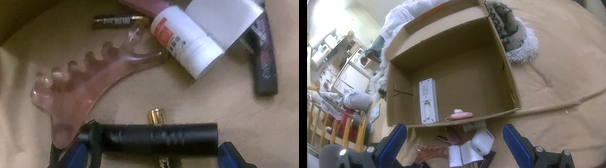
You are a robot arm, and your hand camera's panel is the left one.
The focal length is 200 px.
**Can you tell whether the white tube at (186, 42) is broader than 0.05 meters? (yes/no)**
no

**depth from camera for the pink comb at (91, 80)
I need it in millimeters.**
129 millimeters

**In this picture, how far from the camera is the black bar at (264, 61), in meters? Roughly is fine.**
0.12 meters

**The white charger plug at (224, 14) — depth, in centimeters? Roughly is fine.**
11 centimeters

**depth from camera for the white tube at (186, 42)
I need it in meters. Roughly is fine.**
0.11 meters

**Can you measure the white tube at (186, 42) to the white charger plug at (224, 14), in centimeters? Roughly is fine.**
3 centimeters

